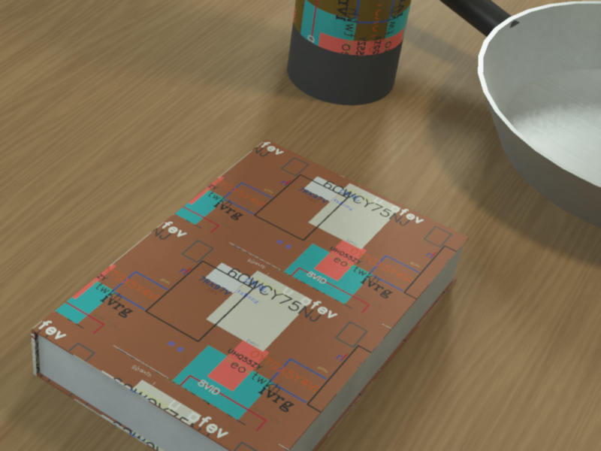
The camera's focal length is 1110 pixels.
what is distance between the book at (250, 310) and the surface at (137, 146)
Answer in a sentence.
=> Measured point to point, the book at (250, 310) and the surface at (137, 146) are 185 millimetres apart.
I need to know: is the surface at (326, 185) nearer the camera than the surface at (581, 56) is? Write 1 for yes and 0 for no.
=> 1
For this image, determine the depth of the book at (250, 310). Answer in a sentence.
=> Looking through the camera, the book at (250, 310) is about 546 millimetres away.
What's the as-the-crow-flies distance from the surface at (581, 56) to the surface at (478, 181)? Answer in a sentence.
=> The 3D distance between the surface at (581, 56) and the surface at (478, 181) comes to 171 millimetres.
Length of the straight line joining the surface at (215, 176) and the surface at (326, 185)? Answer in a sentence.
=> The distance of the surface at (215, 176) from the surface at (326, 185) is about 81 millimetres.
how far between the surface at (40, 20) and the surface at (470, 392)
Answer in a sentence.
=> The surface at (40, 20) and the surface at (470, 392) sit about 416 millimetres from each other.
The surface at (137, 146) — depth? Answer in a sentence.
=> From the viewpoint of this photo, the surface at (137, 146) is 688 millimetres away.
which one closer to camera, the surface at (470, 392) or the surface at (40, 20)? Answer in a sentence.
=> Between the surface at (470, 392) and the surface at (40, 20), the one that comes first in depth is the surface at (470, 392).
